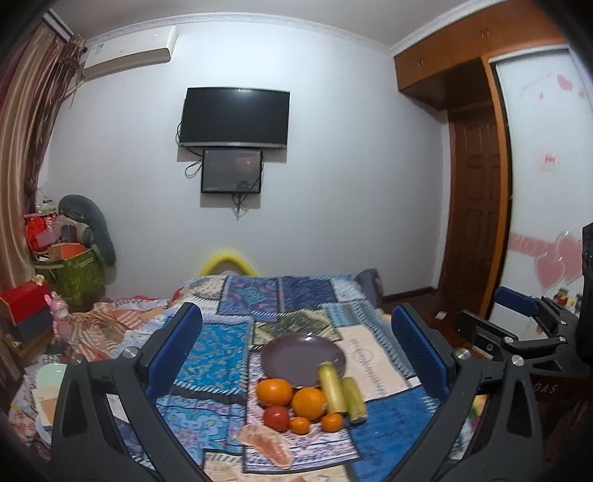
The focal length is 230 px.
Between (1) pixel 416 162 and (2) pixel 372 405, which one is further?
(1) pixel 416 162

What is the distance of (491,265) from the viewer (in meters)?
1.455

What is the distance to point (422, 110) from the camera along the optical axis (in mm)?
1785

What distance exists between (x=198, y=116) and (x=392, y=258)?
6.370ft

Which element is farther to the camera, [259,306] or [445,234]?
[445,234]

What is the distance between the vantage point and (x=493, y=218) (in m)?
1.439

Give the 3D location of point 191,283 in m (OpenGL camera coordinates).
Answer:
(-0.446, -0.185, -0.875)

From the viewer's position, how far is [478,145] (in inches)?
59.10

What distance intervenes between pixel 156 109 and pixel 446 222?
2775 mm

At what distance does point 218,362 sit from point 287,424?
22.4 centimetres

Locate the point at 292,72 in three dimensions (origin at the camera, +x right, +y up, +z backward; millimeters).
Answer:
(-37, 1277, -1406)

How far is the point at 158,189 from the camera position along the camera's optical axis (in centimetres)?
131.5

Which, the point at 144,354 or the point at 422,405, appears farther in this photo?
the point at 422,405

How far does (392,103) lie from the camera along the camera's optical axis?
5.506ft

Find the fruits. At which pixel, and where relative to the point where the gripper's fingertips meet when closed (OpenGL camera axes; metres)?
[308,404], offset (0.018, -0.242, -0.177)

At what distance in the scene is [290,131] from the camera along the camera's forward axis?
1497 mm

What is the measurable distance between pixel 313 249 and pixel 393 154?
1082 mm

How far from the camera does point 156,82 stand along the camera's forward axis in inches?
44.88
